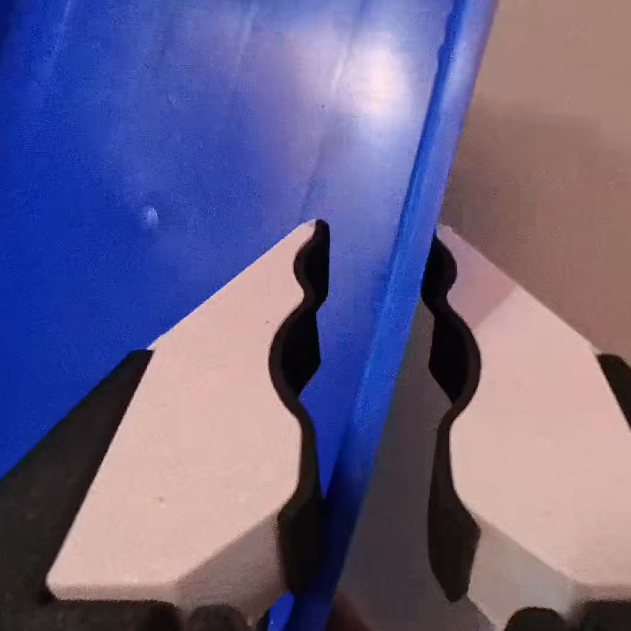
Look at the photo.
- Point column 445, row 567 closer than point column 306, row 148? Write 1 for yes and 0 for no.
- 1
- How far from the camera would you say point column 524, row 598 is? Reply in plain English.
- It's about 67 mm away.
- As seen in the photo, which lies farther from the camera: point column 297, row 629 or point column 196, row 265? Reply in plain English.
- Probably point column 196, row 265.
